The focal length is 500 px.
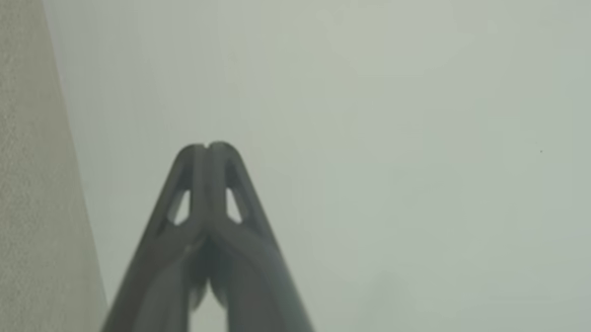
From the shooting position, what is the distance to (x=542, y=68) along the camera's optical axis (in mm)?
636

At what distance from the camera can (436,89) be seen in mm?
644

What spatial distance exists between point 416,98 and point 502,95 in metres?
0.107

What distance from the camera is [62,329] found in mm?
367

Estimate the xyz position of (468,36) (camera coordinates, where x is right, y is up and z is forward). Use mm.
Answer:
(203, 154, 607)

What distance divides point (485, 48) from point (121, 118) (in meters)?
0.474

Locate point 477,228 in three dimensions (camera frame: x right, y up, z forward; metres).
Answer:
(0.264, -0.090, 0.778)

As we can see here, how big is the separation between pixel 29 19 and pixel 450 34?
0.477m

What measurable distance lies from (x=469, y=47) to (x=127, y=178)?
483mm

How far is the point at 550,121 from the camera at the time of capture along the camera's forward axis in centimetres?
68.0

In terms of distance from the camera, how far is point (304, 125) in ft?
2.171

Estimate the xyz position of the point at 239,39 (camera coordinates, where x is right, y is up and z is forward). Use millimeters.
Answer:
(-68, 154, 589)

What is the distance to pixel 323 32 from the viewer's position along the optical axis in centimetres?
59.2

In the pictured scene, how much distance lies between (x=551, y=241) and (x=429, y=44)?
386 mm

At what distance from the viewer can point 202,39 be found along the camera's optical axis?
0.587 m

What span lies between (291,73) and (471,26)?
218 mm

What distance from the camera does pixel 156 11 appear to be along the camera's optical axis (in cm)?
57.1

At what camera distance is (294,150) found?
0.684m
